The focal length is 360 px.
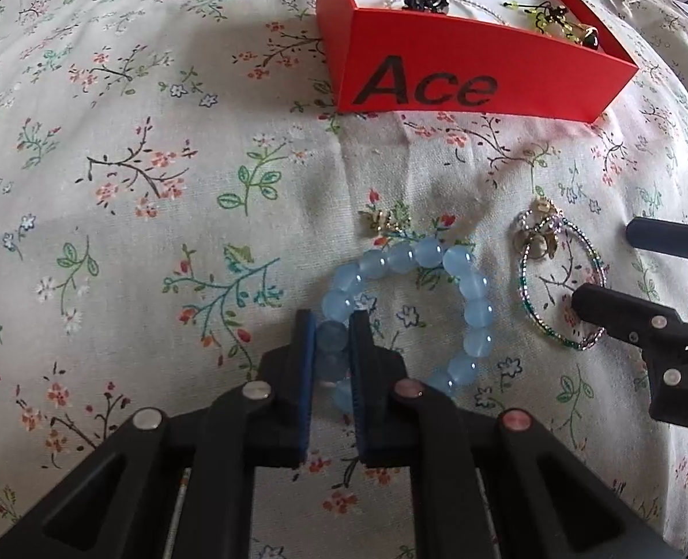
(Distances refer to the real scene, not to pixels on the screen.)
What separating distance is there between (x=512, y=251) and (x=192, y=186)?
136 millimetres

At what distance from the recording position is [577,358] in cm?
12.3

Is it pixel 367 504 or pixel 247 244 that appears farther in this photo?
pixel 247 244

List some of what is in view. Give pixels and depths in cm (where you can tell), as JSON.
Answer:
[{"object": "blue bead bracelet", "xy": [461, 268]}, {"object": "red box", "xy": [466, 60], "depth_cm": 12.6}, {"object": "floral bedspread", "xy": [115, 216], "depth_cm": 12.4}]

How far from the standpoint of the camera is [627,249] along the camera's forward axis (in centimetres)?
14.7

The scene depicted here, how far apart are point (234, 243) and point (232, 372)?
0.159ft

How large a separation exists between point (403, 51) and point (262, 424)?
137mm

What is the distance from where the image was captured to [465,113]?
160 millimetres

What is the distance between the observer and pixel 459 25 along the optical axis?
106 millimetres

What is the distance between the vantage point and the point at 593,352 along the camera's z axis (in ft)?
0.41

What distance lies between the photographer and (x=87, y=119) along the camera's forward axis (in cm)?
13.6

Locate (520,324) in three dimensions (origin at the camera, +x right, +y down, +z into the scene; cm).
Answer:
(6.9, 1.9, 12.8)

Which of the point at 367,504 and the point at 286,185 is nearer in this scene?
the point at 367,504

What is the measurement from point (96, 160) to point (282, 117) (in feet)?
0.30

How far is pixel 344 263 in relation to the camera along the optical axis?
5.32 inches

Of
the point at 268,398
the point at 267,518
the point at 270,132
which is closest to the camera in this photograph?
the point at 268,398

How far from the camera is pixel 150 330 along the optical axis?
0.12m

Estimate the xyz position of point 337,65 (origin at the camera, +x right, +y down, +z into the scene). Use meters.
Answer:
(-0.002, -0.095, 0.138)
